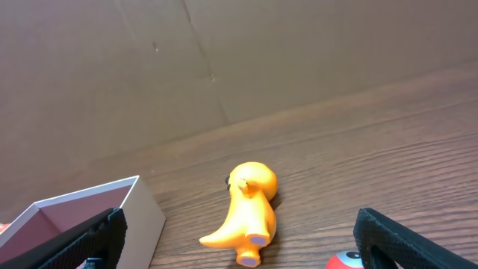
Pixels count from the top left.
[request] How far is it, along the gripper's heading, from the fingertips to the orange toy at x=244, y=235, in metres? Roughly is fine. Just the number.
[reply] 0.12
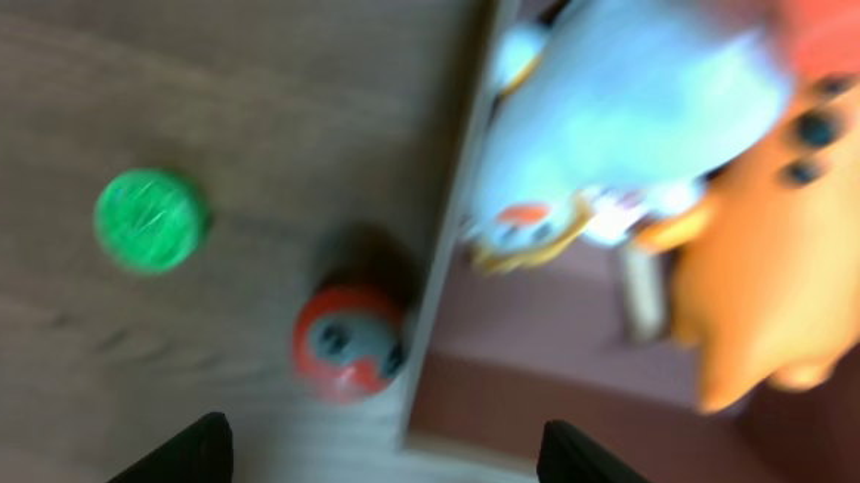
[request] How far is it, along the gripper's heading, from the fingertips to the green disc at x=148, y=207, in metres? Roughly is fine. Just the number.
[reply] 0.16
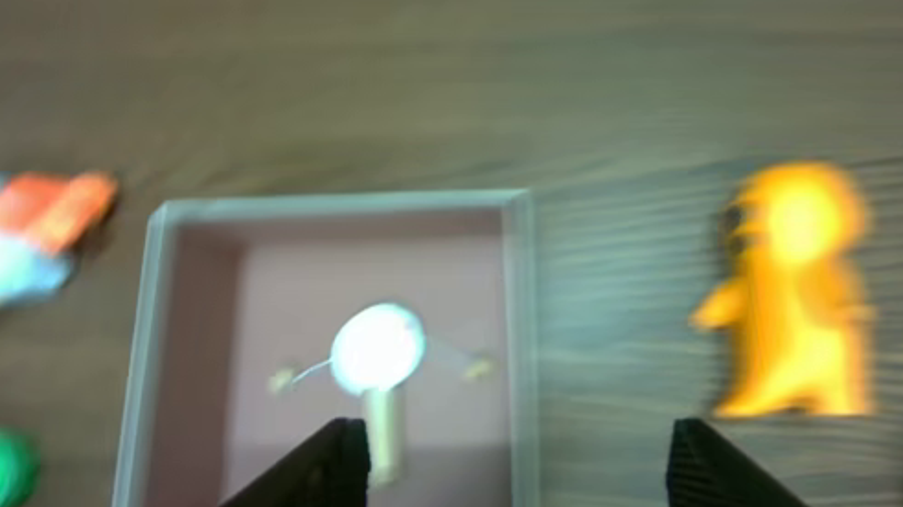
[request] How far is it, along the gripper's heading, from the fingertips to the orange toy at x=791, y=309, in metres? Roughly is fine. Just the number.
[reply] 0.19
